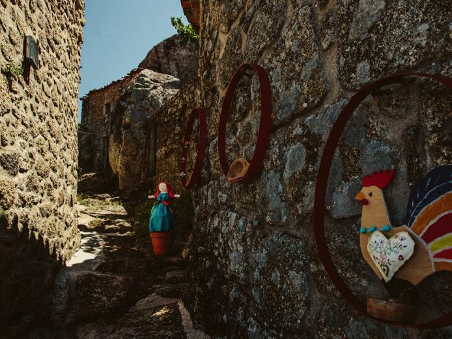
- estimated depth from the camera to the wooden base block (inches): 31
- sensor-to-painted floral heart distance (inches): 33
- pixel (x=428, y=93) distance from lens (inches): 33
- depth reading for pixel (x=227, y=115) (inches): 70
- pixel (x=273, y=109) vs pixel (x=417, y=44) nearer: pixel (x=417, y=44)
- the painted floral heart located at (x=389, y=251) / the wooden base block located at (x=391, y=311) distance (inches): 5
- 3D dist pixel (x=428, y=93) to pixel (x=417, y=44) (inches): 5
